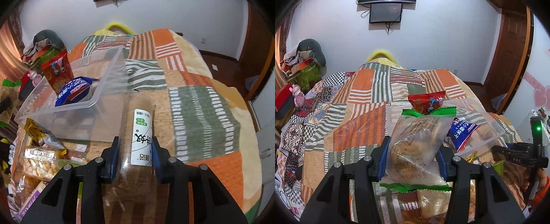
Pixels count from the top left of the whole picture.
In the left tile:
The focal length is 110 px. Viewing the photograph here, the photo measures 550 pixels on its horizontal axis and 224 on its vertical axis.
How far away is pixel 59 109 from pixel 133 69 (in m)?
0.200

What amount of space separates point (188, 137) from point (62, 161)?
159 mm

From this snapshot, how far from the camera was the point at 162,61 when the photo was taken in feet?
1.186

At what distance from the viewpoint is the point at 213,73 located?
1.005 m

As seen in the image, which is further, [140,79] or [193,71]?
[193,71]

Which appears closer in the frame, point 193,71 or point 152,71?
point 152,71

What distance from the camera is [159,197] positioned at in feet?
0.286

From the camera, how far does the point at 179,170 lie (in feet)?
0.209

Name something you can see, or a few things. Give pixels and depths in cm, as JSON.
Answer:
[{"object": "patchwork quilt", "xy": [197, 107], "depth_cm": 13.3}, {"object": "white label", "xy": [141, 138], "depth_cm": 10.8}]

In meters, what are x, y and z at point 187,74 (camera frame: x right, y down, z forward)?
(0.105, -0.079, 0.182)

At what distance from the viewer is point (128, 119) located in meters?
0.123

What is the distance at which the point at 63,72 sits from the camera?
177 mm

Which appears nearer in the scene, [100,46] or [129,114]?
[129,114]

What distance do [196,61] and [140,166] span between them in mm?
399

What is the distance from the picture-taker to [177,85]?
0.545 feet

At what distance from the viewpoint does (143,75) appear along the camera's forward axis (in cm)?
20.1

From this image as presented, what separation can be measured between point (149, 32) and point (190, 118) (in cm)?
58.4

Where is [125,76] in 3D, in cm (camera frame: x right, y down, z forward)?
(-1.6, -6.8, 18.0)
